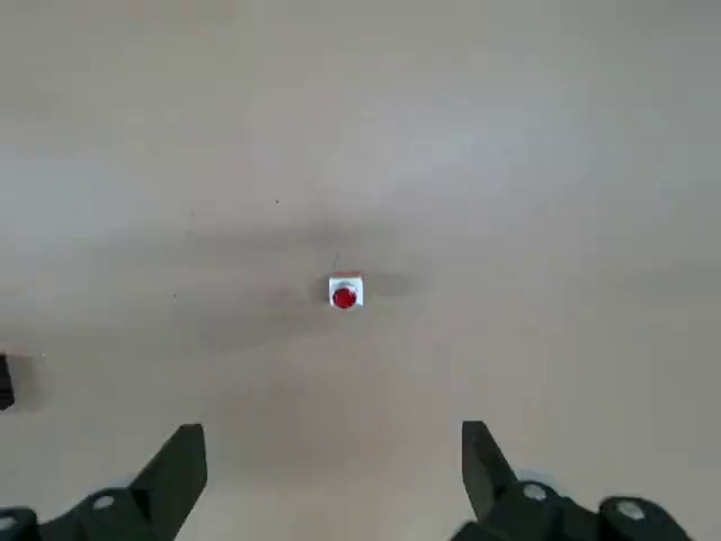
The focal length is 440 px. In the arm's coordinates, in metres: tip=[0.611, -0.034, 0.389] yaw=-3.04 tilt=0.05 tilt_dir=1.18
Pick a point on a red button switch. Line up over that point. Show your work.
Red button switch: pixel (346, 294)
Going straight down, the gripper lands at: (363, 265)
Offset right in the picture ~ -0.020 m
Offset up in the picture ~ -0.026 m
Picture right, in the arm's axes = (cos(yaw), sin(yaw)) = (cos(-3.04), sin(-3.04)) = (-0.995, -0.101)
Picture up, in the arm's axes = (-sin(yaw), cos(yaw)) = (0.101, -0.995)
Move = offset right * picture right + offset up * picture up = -0.020 * (-0.995, -0.101) + (-0.026) * (0.101, -0.995) = (0.017, 0.028) m
Target = tip + move = (0.611, -0.034) + (0.017, 0.028) = (0.628, -0.006) m
Length of the move = sqrt(0.017**2 + 0.028**2) = 0.033 m
Lined up already (within 0.02 m)? 0.033 >= 0.02, so no
